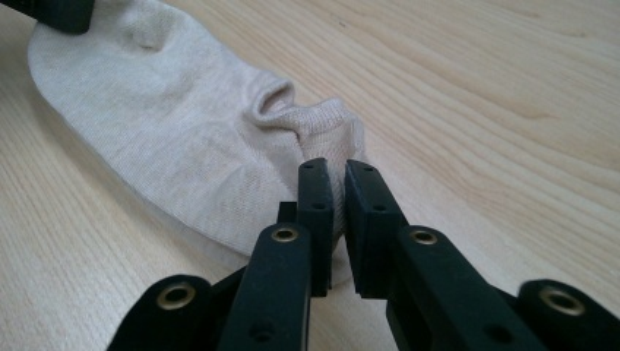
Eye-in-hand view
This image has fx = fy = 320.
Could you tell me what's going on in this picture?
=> A black robotic gripper is at the end of a pale sock lying on a light wood-grain surface, with part of another dark object at the top left corner.
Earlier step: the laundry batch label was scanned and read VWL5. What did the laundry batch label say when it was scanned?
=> It read VWL5.
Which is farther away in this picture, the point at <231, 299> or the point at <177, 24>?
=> the point at <177, 24>
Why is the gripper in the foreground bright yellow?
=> It isn't yellow; the gripper is black.
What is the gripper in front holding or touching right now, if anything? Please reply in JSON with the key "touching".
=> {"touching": "sock"}
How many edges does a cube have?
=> A cube has 12 edges.
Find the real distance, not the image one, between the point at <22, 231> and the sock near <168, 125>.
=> 7.2 centimeters
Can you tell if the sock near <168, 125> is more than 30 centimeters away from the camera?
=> no
